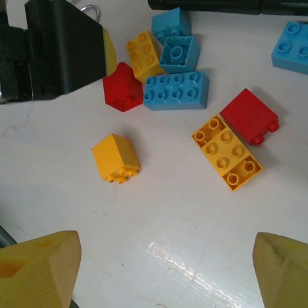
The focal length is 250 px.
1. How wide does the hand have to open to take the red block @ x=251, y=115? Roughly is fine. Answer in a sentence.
A grasp on the red block @ x=251, y=115 requires a jaw opening of about 4 centimeters.
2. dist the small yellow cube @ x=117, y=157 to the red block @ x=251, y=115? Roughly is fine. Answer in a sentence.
The 3D distance between the small yellow cube @ x=117, y=157 and the red block @ x=251, y=115 comes to 13 centimeters.
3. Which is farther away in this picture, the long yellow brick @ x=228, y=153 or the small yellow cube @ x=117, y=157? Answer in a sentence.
From the camera's viewpoint, the farther of the long yellow brick @ x=228, y=153 and the small yellow cube @ x=117, y=157 is the small yellow cube.
